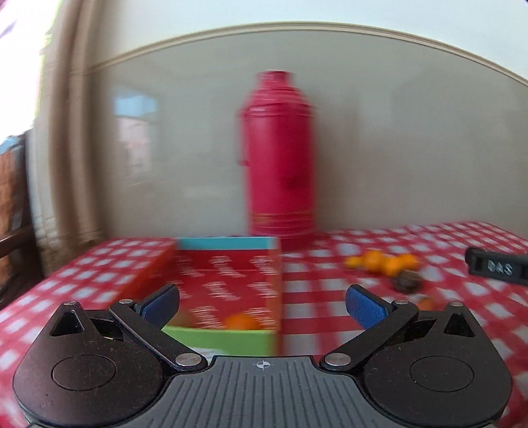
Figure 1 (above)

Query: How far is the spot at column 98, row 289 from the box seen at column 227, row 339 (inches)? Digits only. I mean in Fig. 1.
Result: 11.5
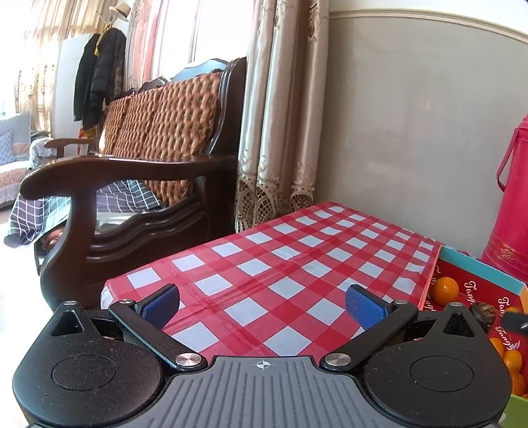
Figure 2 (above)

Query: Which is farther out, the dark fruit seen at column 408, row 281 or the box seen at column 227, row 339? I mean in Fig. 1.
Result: dark fruit
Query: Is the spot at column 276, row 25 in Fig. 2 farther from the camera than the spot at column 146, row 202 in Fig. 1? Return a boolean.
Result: false
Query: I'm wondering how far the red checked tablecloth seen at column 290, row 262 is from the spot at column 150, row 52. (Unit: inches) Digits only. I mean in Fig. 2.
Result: 70.2
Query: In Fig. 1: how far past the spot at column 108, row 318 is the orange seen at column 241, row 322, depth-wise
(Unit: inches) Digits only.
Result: 5.6
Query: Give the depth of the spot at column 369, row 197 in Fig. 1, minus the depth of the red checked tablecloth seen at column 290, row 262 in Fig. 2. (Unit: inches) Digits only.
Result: 10.4
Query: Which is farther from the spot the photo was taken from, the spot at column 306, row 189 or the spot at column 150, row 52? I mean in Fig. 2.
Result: spot at column 150, row 52
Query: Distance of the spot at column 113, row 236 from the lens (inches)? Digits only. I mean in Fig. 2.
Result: 21.6
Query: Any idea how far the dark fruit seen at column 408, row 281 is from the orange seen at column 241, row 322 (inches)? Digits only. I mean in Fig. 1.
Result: 8.9
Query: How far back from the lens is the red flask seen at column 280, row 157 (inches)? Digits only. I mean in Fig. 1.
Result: 17.3
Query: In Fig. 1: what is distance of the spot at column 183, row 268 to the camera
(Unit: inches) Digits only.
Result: 16.0
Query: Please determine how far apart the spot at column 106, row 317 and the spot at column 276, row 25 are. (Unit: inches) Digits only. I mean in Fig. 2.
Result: 26.0
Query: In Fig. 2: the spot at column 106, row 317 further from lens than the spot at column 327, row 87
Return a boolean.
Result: false
